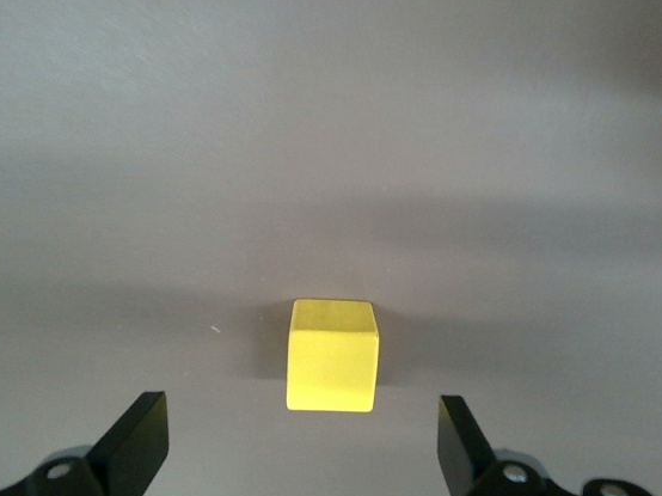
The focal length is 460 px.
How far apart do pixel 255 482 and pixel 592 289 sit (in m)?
0.27

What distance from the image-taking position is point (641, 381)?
0.32m

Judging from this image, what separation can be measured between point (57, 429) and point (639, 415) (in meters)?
0.41

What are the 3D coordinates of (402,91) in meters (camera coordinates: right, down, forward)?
(0.041, -0.090, 0.264)

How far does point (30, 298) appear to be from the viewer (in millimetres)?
293

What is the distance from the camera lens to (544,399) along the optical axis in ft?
1.05

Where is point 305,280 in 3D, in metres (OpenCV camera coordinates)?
(-0.016, 0.020, 0.294)

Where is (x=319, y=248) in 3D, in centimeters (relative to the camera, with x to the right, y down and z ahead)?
(-0.7, 0.0, 28.8)

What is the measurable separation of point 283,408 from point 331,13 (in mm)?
250

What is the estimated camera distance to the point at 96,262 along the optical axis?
28.8 cm

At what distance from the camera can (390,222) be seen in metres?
0.28

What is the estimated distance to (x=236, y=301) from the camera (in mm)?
297

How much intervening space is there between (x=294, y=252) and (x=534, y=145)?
15.9cm

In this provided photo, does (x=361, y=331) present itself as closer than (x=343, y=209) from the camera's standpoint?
Yes

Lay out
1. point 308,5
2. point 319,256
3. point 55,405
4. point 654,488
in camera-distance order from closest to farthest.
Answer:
point 308,5 < point 319,256 < point 55,405 < point 654,488

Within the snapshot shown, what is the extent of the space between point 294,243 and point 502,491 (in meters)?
0.20

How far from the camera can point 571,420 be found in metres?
0.33

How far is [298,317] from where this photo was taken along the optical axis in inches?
10.64

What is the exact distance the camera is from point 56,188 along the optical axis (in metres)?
0.28

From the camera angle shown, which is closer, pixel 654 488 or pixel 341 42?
pixel 341 42

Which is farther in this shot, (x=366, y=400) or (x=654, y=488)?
(x=654, y=488)

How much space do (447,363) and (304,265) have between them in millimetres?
118

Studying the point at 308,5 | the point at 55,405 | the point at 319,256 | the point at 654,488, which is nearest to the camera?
the point at 308,5
